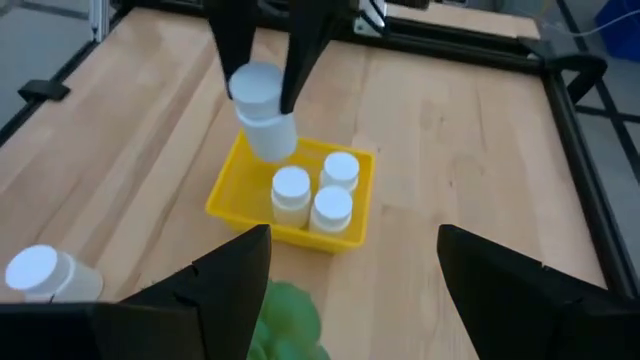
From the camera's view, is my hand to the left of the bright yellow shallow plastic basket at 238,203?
no
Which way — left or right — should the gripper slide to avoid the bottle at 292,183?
right
